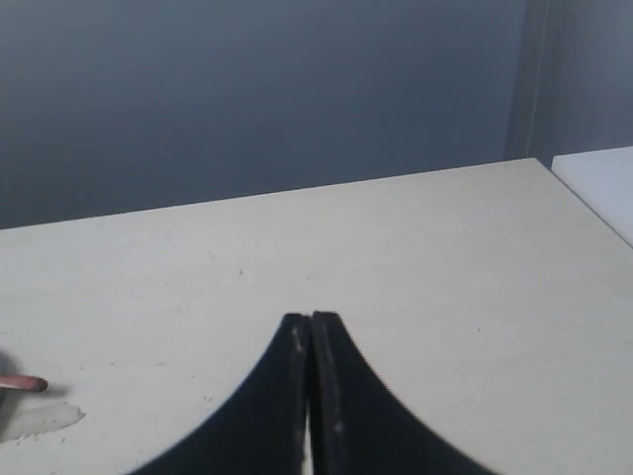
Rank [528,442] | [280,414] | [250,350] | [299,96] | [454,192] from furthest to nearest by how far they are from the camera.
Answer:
[299,96] → [454,192] → [250,350] → [528,442] → [280,414]

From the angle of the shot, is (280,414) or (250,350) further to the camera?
(250,350)

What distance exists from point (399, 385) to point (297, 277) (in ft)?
0.60

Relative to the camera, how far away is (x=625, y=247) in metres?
0.55

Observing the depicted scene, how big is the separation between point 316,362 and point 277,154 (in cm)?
84.2

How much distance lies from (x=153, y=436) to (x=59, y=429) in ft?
0.29

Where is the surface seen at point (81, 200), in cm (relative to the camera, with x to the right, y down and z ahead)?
(-43.7, -3.2, 91.8)

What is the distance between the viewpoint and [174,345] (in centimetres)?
50.0

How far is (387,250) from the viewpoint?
0.59m

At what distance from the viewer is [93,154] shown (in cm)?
87.7

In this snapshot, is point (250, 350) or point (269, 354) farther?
point (250, 350)

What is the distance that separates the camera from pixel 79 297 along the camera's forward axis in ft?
1.91

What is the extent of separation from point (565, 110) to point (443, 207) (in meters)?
0.43

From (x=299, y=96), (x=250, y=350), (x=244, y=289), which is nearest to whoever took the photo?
(x=250, y=350)

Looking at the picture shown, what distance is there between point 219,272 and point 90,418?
207 millimetres

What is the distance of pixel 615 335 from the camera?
451mm

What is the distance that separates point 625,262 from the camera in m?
0.53

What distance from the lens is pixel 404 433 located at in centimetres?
6.9

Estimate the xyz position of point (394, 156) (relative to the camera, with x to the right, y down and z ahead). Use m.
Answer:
(0.154, -0.118, 0.951)

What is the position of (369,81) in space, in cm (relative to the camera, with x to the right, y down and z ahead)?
(9.6, -24.1, 86.8)

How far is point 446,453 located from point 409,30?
853 mm

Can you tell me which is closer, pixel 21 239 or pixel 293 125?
pixel 21 239

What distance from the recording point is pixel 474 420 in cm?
39.6
